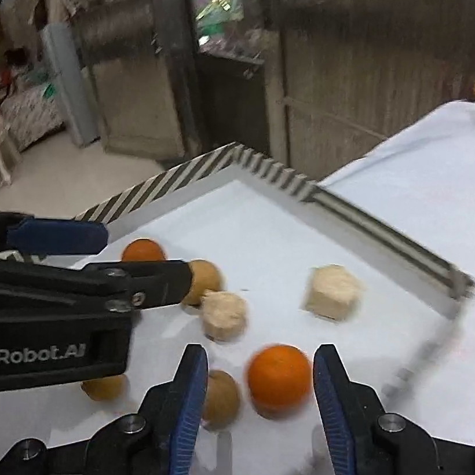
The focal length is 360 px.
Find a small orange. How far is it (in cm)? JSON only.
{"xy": [278, 376], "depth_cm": 15.2}
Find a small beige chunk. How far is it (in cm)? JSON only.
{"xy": [333, 295], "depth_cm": 18.9}
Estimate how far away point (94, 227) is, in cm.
17.6
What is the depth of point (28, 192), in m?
2.07
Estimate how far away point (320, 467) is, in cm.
14.2
